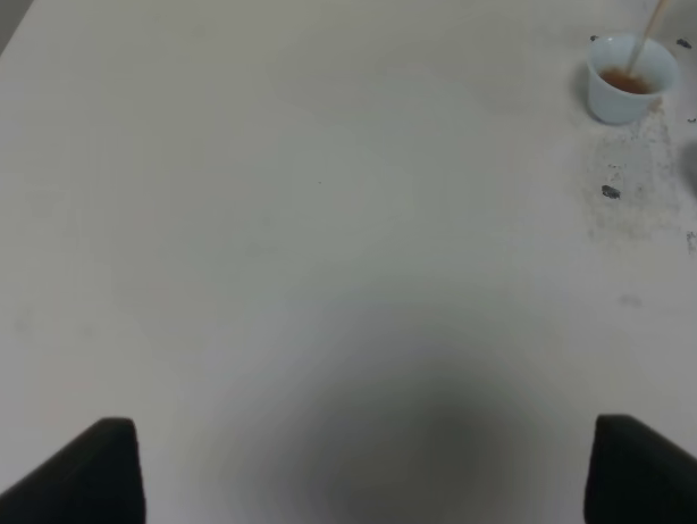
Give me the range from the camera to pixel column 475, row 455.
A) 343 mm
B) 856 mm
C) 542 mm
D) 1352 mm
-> A
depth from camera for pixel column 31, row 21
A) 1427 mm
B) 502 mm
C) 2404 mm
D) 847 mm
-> B
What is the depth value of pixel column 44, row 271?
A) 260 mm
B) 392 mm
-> B
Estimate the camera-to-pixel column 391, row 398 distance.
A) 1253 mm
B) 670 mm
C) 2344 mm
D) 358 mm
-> D
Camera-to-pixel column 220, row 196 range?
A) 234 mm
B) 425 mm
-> B
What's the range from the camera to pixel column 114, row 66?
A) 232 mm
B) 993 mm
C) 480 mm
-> C
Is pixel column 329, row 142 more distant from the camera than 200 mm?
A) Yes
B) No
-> A
